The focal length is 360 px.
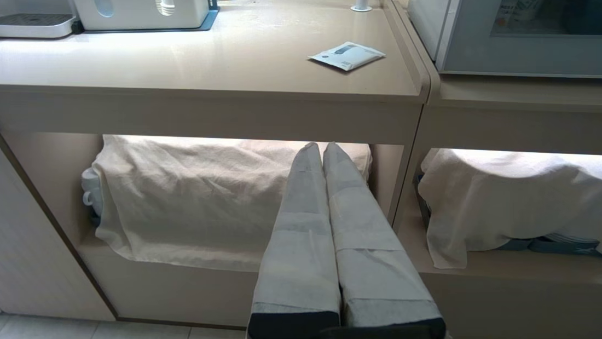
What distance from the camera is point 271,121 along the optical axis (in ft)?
2.065

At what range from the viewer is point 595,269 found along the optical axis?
0.912m

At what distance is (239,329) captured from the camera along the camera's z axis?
117.0cm

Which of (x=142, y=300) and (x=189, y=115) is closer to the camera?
(x=189, y=115)

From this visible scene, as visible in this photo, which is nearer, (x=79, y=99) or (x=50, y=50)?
(x=79, y=99)

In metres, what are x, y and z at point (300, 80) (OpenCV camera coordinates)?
(-0.001, -0.155, 0.620)

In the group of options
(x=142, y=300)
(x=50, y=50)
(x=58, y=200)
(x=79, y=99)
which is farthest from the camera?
(x=142, y=300)

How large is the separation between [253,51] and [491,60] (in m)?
0.439

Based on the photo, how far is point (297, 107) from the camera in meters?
0.608

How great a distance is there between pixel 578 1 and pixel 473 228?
517 millimetres

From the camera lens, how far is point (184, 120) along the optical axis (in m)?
0.637

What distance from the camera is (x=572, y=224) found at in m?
0.879

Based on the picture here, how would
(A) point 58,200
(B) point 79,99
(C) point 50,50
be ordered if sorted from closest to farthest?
(B) point 79,99, (C) point 50,50, (A) point 58,200

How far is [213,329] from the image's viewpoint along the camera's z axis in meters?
1.177

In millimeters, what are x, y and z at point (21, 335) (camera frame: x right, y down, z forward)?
(-946, 564, 1152)

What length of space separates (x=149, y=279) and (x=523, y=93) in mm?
1007

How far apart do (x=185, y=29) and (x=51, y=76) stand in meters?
0.313

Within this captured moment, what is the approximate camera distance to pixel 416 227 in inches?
39.82

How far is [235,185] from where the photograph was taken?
0.897 m

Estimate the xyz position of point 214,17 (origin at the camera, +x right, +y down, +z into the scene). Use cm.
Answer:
(-22.1, -38.6, 89.9)

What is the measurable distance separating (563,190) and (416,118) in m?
0.486

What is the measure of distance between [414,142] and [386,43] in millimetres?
240

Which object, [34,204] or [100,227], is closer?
[34,204]
